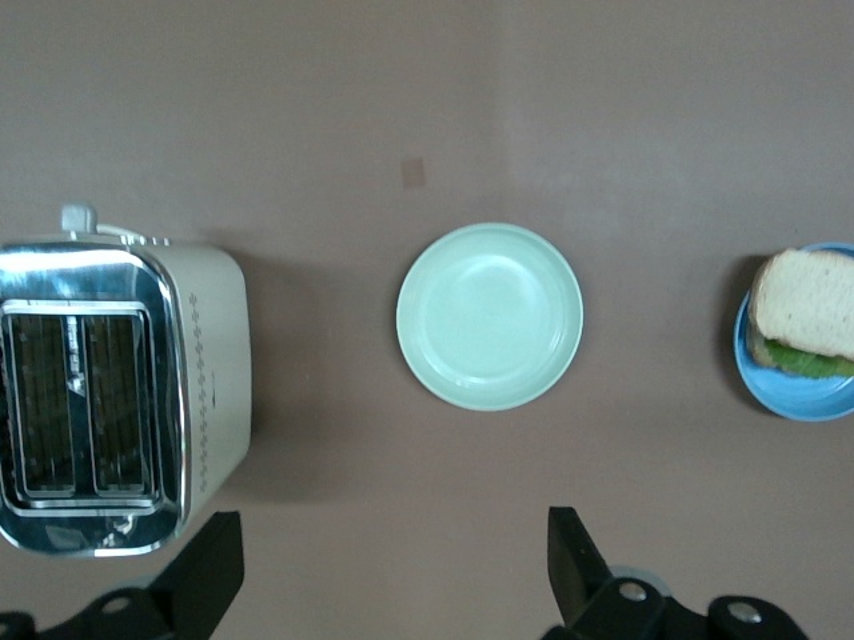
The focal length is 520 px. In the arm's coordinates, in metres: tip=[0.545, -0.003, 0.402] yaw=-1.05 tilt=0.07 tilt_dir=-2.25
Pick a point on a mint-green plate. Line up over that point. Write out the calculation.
Mint-green plate: at (490, 310)
Where the gripper would land: (412, 327)
Error right in the picture ≈ 0.085 m
Error up in the picture ≈ 0.016 m
Picture right, in the arm's axes = (cos(yaw), sin(yaw)) = (cos(-1.05), sin(-1.05)) = (0.498, -0.867)
Picture up, in the arm's axes = (-sin(yaw), cos(yaw)) = (0.867, 0.498)
Move = error right × picture right + error up × picture up = 0.085 × (0.498, -0.867) + 0.016 × (0.867, 0.498) = (0.056, -0.066) m
Target = tip + move = (0.545, -0.003) + (0.056, -0.066) = (0.601, -0.069) m
Distance to move = √(0.056² + (-0.066)²) = 0.087 m
Lined up before the move (within 0.02 m)? 0.087 ≥ 0.02, so no
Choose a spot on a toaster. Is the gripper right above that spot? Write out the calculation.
Toaster: at (126, 399)
Where the gripper would land: (412, 327)
Error right in the picture ≈ -0.232 m
Error up in the picture ≈ -0.033 m
Picture right, in the arm's axes = (cos(yaw), sin(yaw)) = (cos(-1.05), sin(-1.05)) = (0.498, -0.867)
Picture up, in the arm's axes = (-sin(yaw), cos(yaw)) = (0.867, 0.498)
Move = error right × picture right + error up × picture up = -0.232 × (0.498, -0.867) + (-0.033) × (0.867, 0.498) = (-0.144, 0.185) m
Target = tip + move = (0.545, -0.003) + (-0.144, 0.185) = (0.401, 0.182) m
Distance to move = √((-0.144)² + 0.185²) = 0.234 m
Lined up (within 0.02 m)? 0.234 ≥ 0.02, so no
